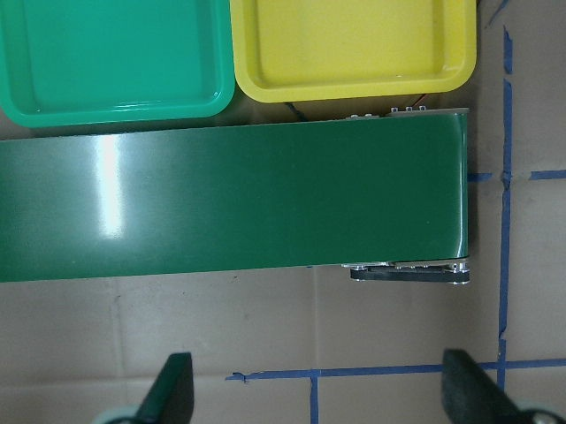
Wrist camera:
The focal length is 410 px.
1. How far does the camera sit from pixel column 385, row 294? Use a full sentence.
Pixel column 385, row 294 appears at a camera distance of 50.9 centimetres.
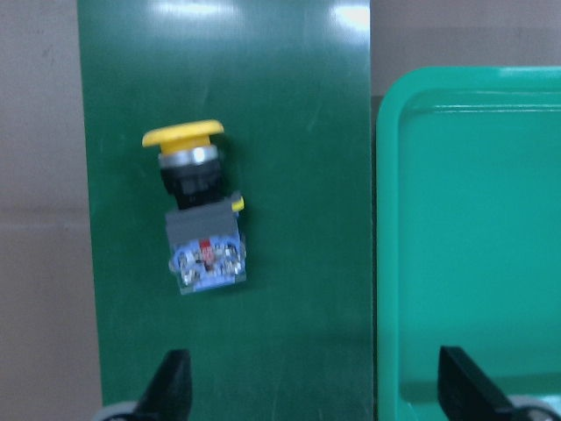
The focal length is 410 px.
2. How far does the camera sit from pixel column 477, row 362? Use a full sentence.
Pixel column 477, row 362 appears at a camera distance of 30.8 centimetres.
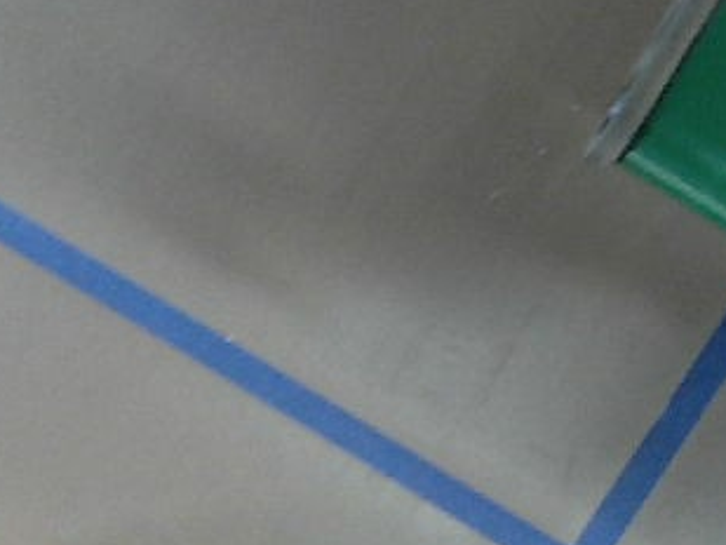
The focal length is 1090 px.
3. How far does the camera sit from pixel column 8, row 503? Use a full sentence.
Pixel column 8, row 503 appears at a camera distance of 31.7 centimetres.
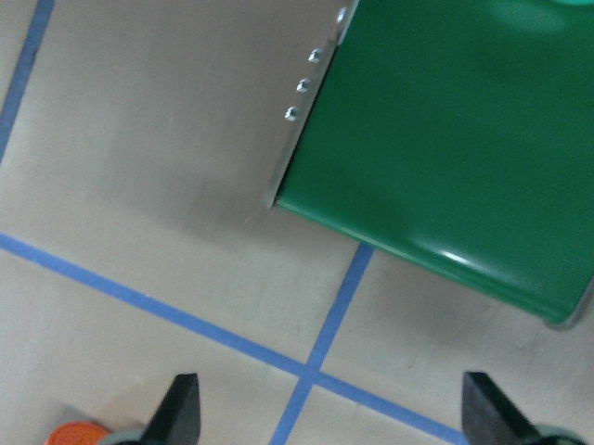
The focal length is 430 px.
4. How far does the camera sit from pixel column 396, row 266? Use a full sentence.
Pixel column 396, row 266 appears at a camera distance of 27.4 centimetres.
